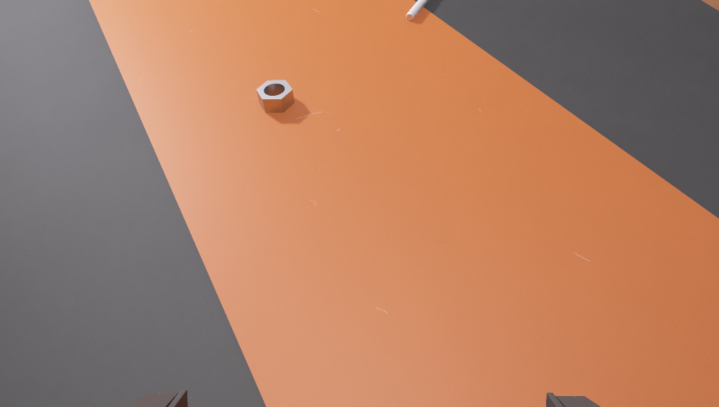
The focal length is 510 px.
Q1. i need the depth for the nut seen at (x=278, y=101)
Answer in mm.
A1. The camera is 303 millimetres from the nut seen at (x=278, y=101).

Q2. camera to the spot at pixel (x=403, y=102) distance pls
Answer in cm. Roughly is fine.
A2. The camera is 31 centimetres from the spot at pixel (x=403, y=102).

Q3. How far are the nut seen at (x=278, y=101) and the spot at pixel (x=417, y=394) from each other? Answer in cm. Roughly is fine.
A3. Around 19 centimetres, point to point.

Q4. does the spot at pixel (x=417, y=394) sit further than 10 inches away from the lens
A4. No

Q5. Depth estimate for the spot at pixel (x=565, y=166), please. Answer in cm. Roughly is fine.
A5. 27 centimetres from the camera.

